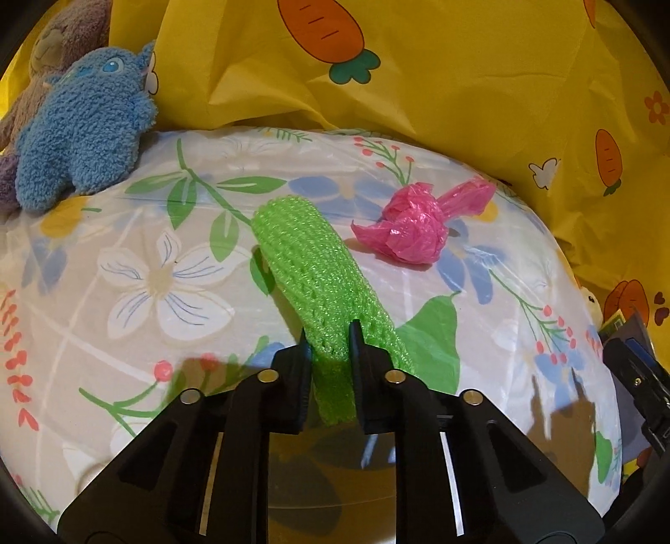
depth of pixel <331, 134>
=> 28.2 centimetres
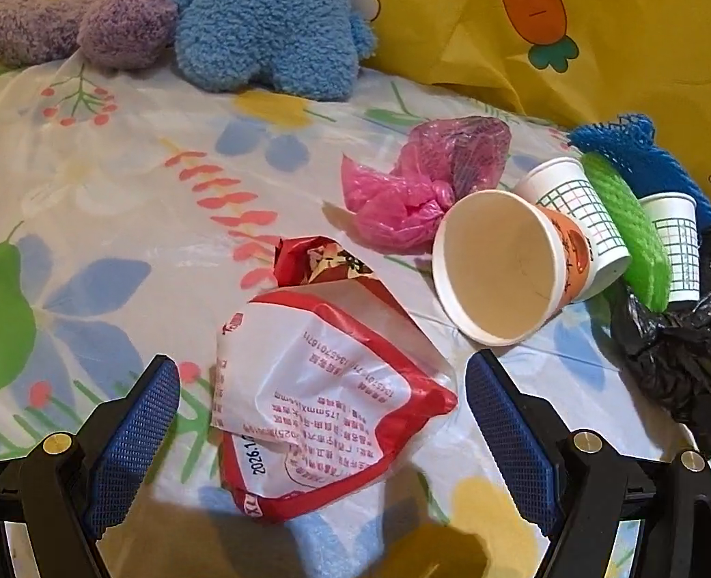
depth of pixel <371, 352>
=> 13.1 centimetres
